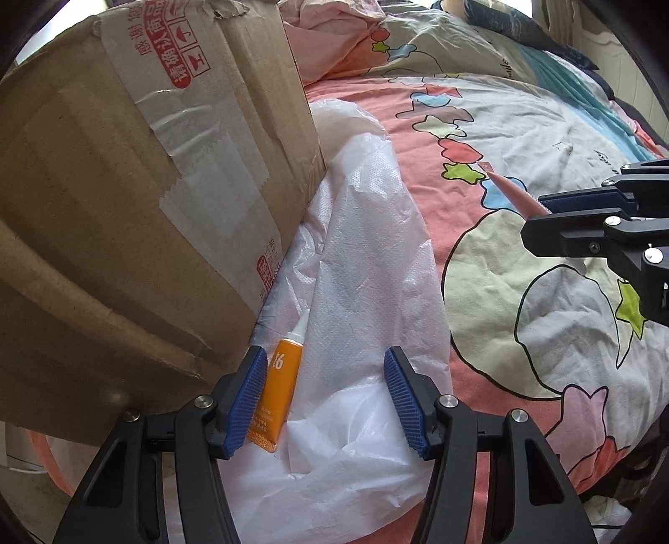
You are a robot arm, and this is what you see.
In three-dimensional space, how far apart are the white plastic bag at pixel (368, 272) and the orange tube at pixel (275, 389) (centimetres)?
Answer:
7 centimetres
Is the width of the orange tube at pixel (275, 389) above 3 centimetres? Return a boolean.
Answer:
False
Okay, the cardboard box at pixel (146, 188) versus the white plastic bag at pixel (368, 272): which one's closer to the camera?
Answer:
The cardboard box
